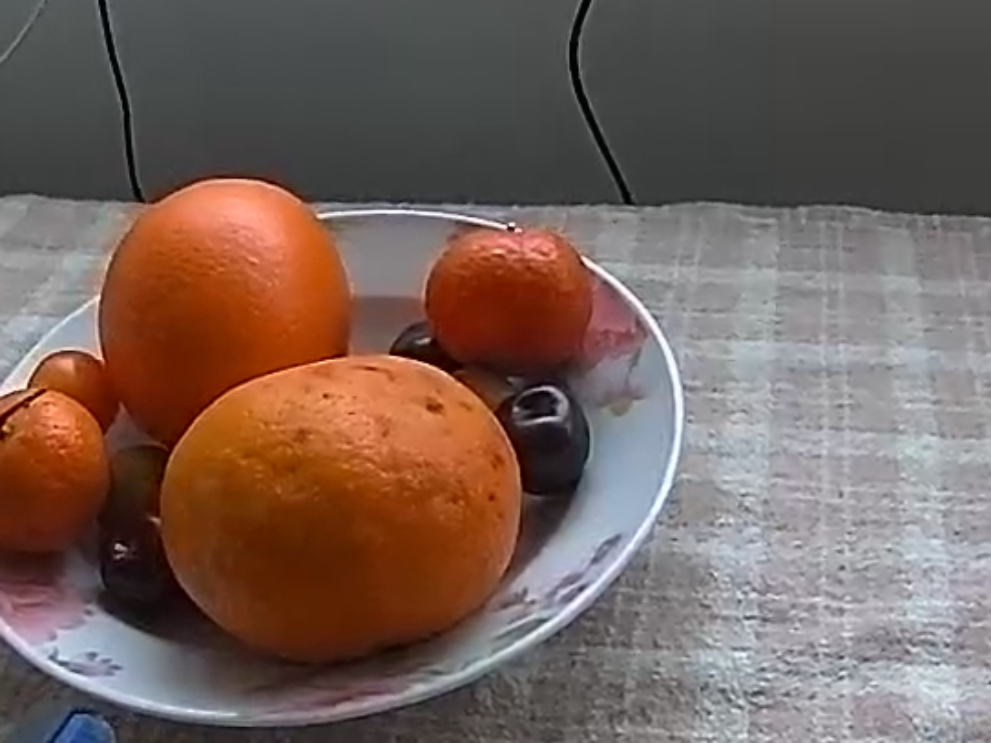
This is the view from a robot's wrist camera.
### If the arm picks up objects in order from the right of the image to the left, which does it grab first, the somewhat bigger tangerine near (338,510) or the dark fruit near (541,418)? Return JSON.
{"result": "the dark fruit"}

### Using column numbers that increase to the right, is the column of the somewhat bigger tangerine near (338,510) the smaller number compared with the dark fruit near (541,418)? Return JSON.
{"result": "yes"}

